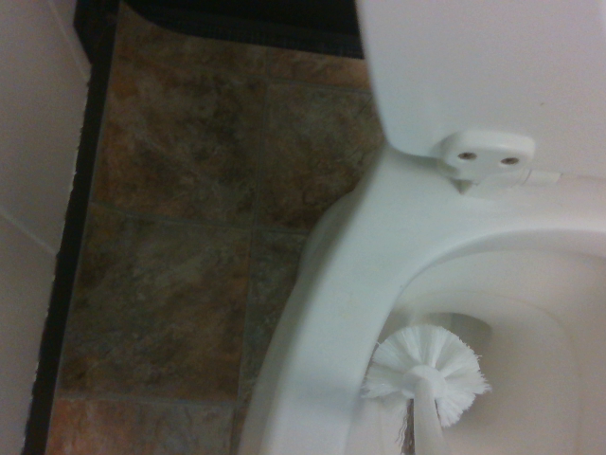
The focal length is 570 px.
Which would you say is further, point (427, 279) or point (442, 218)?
point (427, 279)

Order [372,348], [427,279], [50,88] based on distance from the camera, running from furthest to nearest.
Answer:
[50,88] → [427,279] → [372,348]

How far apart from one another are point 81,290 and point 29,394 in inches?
4.62

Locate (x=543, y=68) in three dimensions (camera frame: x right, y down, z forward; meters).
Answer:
(0.084, -0.054, 0.203)

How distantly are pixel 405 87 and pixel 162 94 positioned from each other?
494mm

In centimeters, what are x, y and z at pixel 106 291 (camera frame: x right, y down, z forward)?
(-20.4, 7.2, 59.8)

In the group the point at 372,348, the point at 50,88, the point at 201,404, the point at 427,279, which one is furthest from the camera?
the point at 201,404

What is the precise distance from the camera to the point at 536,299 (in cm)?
47.3

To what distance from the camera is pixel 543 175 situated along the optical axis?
0.910ft

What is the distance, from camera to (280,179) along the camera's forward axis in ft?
2.170

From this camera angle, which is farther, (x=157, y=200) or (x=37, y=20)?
(x=157, y=200)

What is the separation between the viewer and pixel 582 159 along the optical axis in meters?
0.256

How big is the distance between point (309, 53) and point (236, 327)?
1.107 ft

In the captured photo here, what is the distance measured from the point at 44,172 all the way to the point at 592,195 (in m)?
0.435

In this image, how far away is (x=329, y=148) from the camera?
0.676m

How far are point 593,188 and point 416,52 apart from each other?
163 mm

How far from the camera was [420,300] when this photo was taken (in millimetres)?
472

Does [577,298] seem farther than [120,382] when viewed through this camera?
No

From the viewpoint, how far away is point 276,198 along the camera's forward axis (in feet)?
2.150

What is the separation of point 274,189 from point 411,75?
1.494 ft

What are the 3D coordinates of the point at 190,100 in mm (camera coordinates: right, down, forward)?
(-130, -140, 664)

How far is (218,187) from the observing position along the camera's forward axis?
2.135 feet

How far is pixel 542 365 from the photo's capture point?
47.9 centimetres
